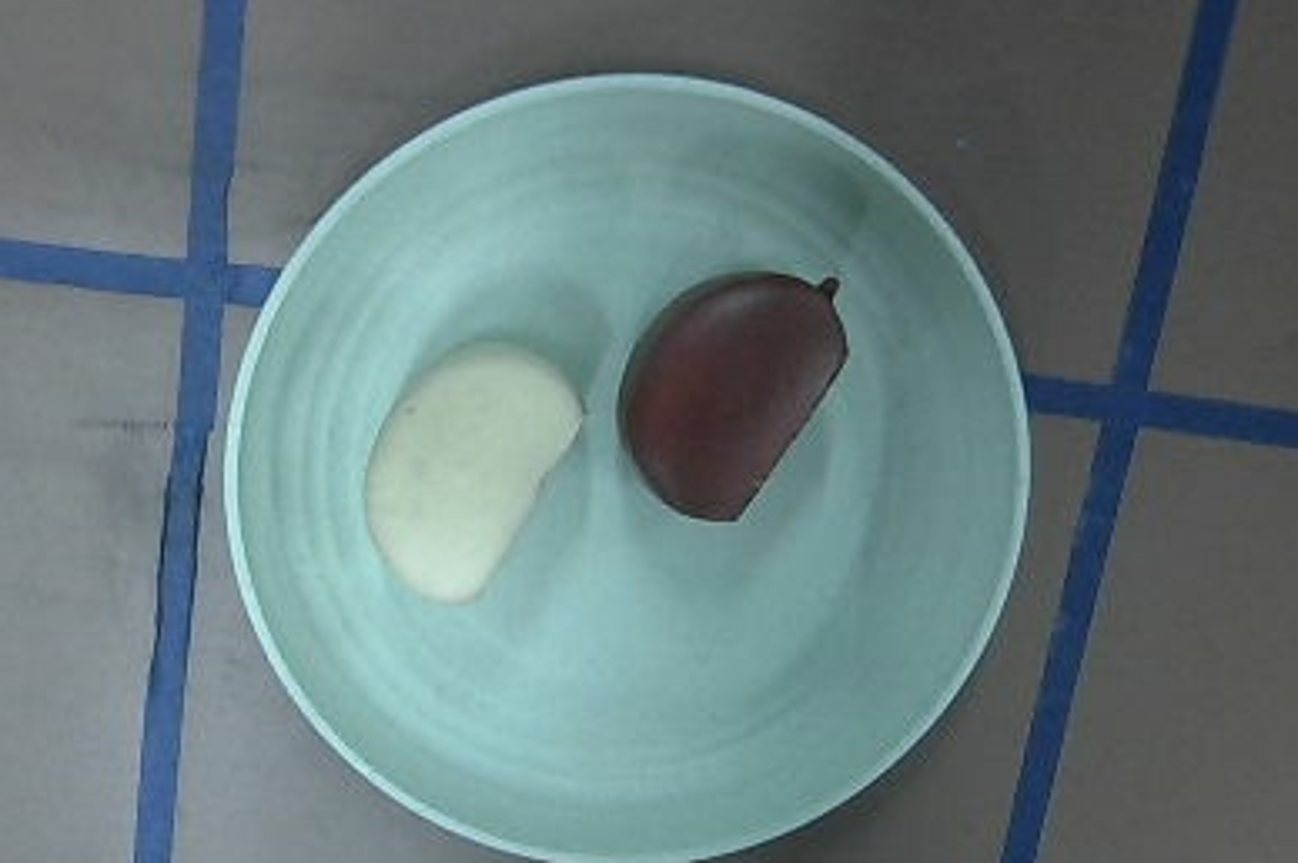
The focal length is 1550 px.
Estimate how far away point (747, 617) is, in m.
0.42
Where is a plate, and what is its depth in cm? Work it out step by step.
Position in the image: (667, 687)
Edge pixels: (229, 469), (1028, 469)
Apparent size = 1028 - 229 = 799 px
Actual size: about 19.8 cm
Distance = focal length * actual size / apparent size = 1550 * 19.8 / 799 = 38.4 cm
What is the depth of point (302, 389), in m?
0.39
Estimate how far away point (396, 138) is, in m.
0.39
